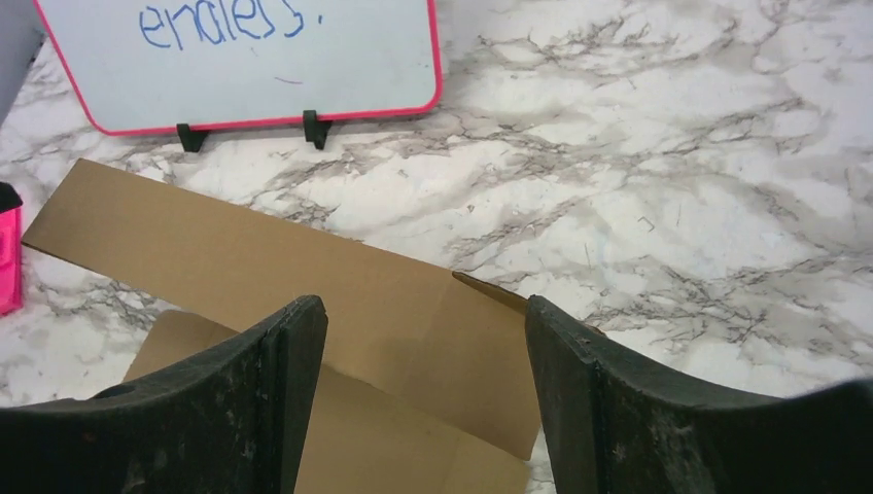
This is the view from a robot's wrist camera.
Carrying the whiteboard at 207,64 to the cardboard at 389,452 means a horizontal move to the right in the frame.
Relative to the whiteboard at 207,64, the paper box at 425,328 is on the right in the image.
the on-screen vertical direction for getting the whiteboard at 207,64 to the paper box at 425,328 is down
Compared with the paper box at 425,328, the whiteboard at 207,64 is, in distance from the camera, farther.
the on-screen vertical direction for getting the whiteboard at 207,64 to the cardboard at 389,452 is down
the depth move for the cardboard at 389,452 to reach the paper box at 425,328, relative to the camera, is closer
